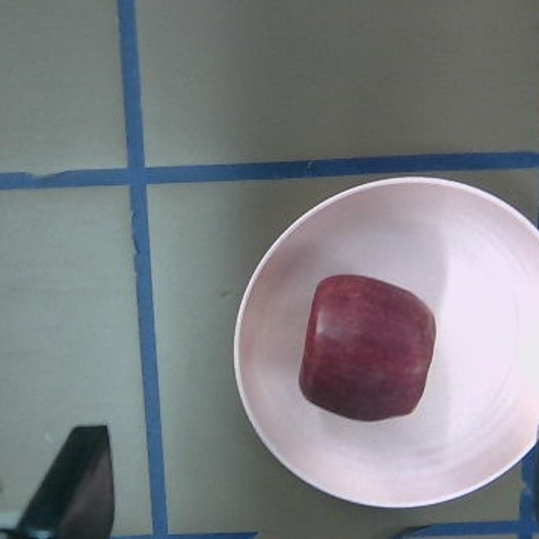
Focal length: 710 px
Looking at the wrist camera feed, what's the up/down separation between the bowl seen at (441, 239) and the gripper's pointing line?

0.004 meters up

How far ahead along the tool axis is the bowl seen at (441, 239) from the TCP?

0.262 meters

Left/right offset of the apple seen at (370, 334) with respect to the end effector?

0.035 meters right

quick check: the bowl seen at (441, 239) left or right of the tool tip

Right

Teleop check — nudging the hand 0.25 meters forward, would it still be short of the apple seen at (370, 334)?

No

